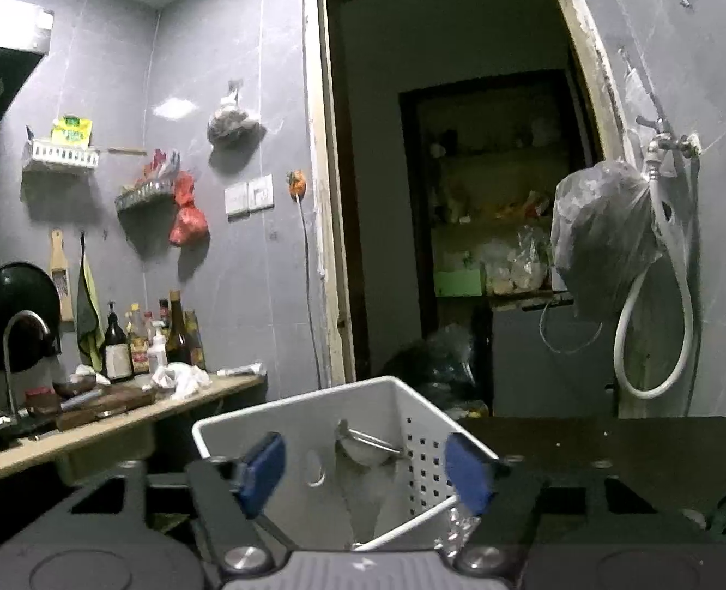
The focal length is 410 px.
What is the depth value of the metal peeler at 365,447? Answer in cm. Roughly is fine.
22
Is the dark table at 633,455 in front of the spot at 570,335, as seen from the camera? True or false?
true
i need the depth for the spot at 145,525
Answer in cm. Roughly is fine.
6
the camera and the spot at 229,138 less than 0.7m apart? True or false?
false
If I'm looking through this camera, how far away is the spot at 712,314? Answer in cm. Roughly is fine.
55
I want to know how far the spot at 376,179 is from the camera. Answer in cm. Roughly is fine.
220
